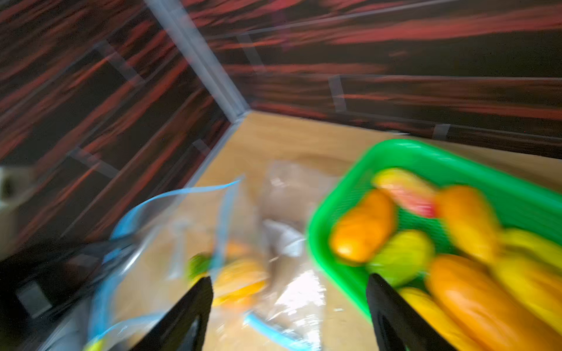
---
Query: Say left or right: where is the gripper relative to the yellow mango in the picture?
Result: left
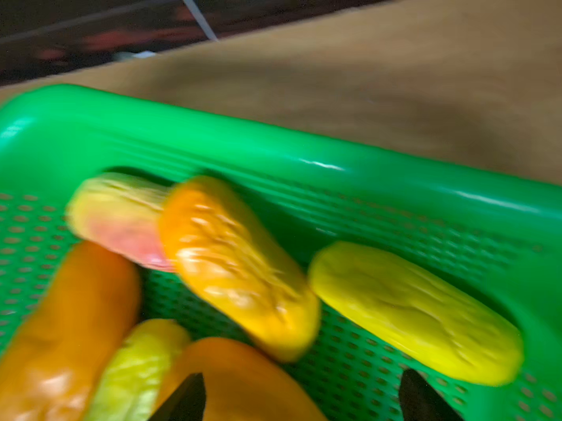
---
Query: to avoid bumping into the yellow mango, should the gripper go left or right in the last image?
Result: left
